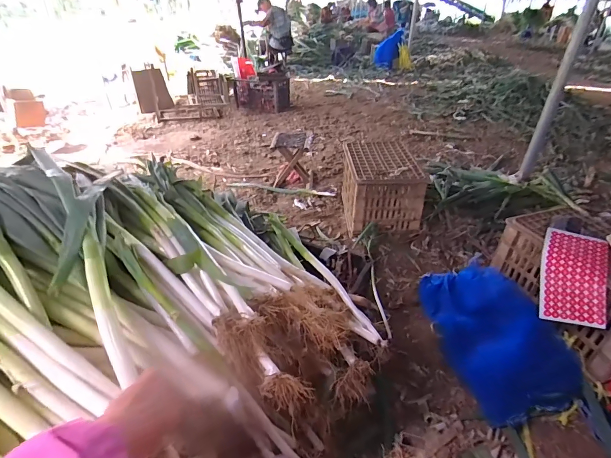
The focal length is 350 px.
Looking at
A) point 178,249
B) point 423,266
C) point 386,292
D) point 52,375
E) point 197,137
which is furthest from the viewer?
point 197,137

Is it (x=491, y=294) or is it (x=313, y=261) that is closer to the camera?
(x=313, y=261)

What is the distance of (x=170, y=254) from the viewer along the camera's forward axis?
74.8cm

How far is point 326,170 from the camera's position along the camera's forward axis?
89.62 inches

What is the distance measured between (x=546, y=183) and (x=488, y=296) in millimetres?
1240

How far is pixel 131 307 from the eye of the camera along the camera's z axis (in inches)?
25.30

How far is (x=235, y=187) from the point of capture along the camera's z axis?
83.74 inches

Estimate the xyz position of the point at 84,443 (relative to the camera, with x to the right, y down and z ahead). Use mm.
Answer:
(-205, 200, 334)

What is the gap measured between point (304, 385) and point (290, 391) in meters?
0.029

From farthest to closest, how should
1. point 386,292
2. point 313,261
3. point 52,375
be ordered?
point 386,292 > point 313,261 > point 52,375

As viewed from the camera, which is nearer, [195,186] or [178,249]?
[178,249]

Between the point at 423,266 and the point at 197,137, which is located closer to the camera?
the point at 423,266

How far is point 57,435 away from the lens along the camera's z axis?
0.327m

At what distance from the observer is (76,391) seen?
49.9 cm

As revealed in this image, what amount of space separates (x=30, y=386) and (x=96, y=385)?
0.077m

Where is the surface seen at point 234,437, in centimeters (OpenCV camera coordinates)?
(-12.5, 37.2, 62.5)

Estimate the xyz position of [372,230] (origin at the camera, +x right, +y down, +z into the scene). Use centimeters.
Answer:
(31.4, 0.8, 159.9)

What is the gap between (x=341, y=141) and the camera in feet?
8.761

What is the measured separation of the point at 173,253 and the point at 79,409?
1.079 ft

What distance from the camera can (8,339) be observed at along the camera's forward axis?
1.705 feet

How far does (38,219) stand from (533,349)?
51.32 inches

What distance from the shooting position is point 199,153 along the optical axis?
2.526 meters

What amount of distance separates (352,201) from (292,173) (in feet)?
2.153
